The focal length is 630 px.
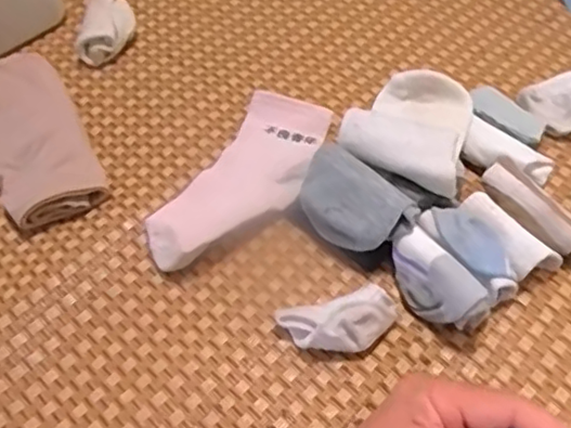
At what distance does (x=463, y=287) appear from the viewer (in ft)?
1.37

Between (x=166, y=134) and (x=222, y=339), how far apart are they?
0.734ft

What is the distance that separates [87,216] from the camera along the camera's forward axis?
0.53 metres

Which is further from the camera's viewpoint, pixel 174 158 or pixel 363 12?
pixel 363 12

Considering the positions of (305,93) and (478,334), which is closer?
(478,334)

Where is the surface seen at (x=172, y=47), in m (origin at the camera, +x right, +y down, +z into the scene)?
(-0.116, -0.172, 0.673)

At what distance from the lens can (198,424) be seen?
0.42 metres

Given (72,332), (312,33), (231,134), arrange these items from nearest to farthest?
(72,332)
(231,134)
(312,33)

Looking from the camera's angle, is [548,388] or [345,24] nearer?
[548,388]

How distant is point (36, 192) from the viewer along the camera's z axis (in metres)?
0.53

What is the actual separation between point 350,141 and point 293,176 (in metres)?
0.06

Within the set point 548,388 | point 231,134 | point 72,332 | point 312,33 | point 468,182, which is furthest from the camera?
point 312,33

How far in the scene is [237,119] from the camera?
59.8 centimetres

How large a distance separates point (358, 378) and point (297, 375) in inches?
1.65

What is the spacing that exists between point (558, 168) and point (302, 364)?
0.28m

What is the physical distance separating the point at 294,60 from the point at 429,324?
1.086 feet

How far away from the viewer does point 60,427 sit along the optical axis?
427 mm

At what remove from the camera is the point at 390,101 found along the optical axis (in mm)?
590

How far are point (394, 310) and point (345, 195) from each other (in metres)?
0.09

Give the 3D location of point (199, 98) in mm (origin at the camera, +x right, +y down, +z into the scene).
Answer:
(-82, -111, 623)

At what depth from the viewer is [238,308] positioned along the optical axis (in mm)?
470

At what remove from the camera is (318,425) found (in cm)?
40.9

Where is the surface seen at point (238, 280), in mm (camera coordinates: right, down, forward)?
(-35, 51, 486)
